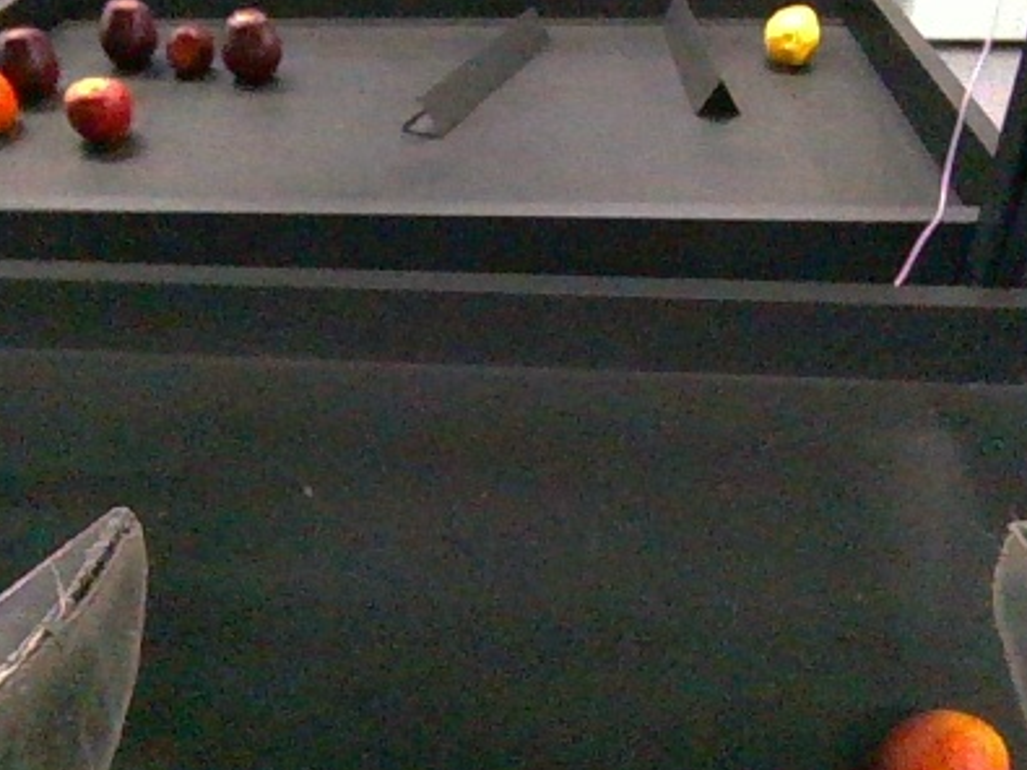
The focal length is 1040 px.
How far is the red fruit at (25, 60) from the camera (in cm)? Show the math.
Physical size ≈ 8.6 cm
Edge pixels: (15, 29), (39, 101)
Apparent size = √((39 - 15)² + (101 - 29)²) = 76 px
Distance = focal length × physical size / apparent size = 1040 × 8.6 / 76 = 117.7 cm
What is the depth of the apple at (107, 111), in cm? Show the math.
Physical size ≈ 6.9 cm
Edge pixels: (66, 111), (133, 111)
Apparent size = 133 - 66 = 67 px
Distance = focal length × physical size / apparent size = 1040 × 6.9 / 67 = 107.1 cm
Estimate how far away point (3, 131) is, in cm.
114.5
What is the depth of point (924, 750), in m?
0.48
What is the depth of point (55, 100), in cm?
123.5
